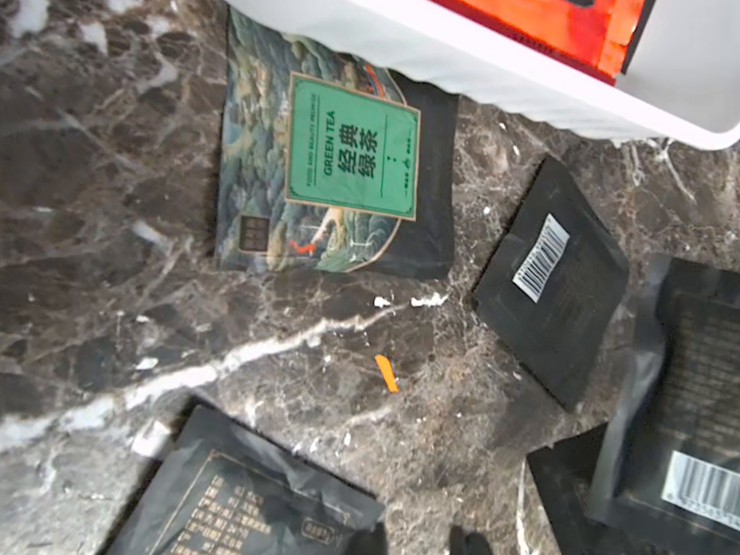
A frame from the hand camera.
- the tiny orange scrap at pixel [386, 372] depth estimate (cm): 19.7
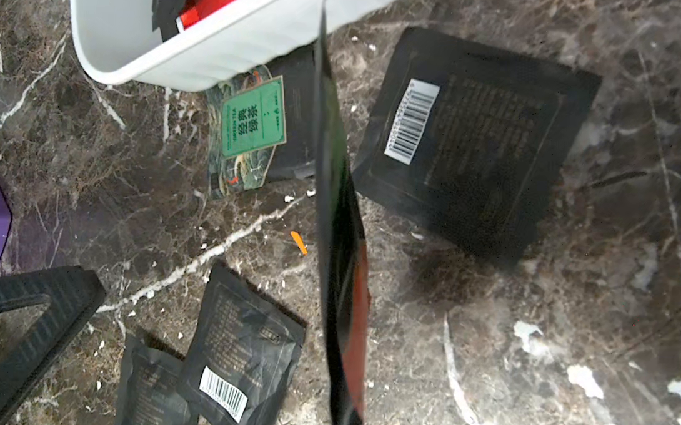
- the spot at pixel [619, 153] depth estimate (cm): 15.8
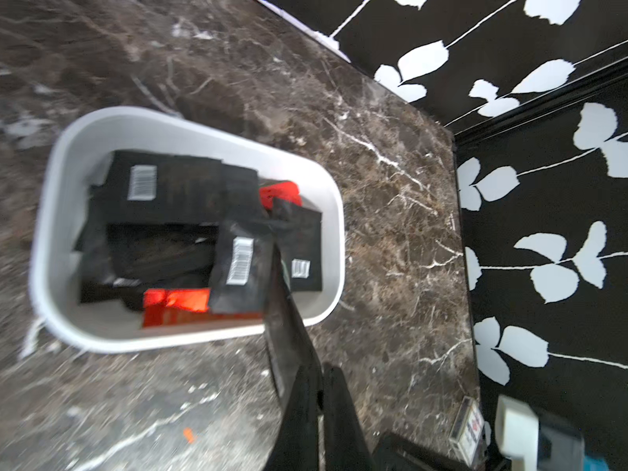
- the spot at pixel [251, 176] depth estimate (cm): 27.2
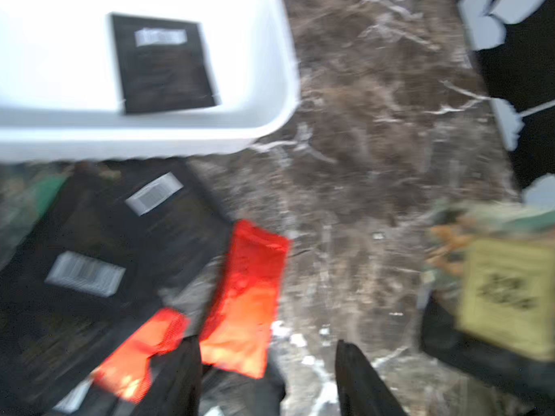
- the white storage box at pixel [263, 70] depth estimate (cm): 23.1
